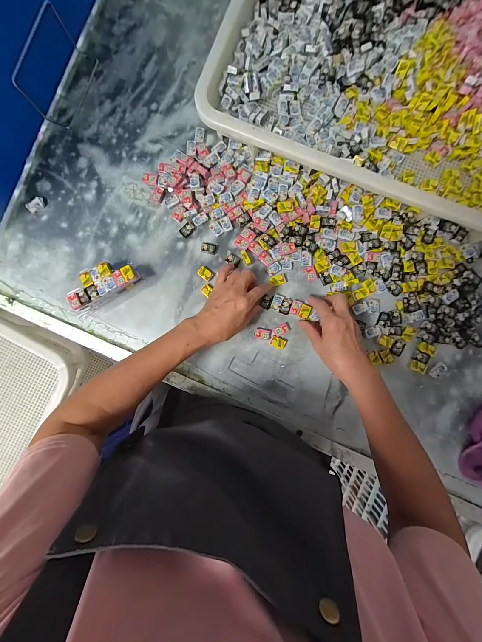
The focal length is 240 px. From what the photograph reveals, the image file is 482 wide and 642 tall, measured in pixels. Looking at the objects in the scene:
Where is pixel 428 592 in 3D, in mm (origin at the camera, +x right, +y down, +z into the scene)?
(167, 243, 211)

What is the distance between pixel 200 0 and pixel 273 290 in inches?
22.74

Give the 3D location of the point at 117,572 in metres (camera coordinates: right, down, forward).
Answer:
(-0.088, 0.179, 0.168)

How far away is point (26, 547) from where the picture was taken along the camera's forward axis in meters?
0.178

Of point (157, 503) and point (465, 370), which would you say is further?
point (465, 370)

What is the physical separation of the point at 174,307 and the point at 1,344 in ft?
1.337

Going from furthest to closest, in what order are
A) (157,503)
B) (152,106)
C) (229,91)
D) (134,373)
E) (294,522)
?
(152,106), (229,91), (134,373), (294,522), (157,503)

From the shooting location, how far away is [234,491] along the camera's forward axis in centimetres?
23.3

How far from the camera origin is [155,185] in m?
0.435

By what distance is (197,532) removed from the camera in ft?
0.588

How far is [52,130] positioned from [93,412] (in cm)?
53.3

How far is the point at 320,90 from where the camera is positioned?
16.06 inches

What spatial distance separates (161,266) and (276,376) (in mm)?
290

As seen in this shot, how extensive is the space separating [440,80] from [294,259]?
0.369 meters

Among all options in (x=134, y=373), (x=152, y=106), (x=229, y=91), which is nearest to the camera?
(x=134, y=373)

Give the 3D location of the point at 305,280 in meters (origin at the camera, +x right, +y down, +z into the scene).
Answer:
(0.117, -0.073, 0.428)

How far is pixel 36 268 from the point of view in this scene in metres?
0.446

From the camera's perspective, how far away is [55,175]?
1.475ft

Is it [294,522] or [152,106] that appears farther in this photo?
[152,106]

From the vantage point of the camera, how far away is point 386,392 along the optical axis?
1.089 ft

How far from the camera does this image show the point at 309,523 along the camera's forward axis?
0.226 metres

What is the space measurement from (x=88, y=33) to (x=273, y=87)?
388 mm
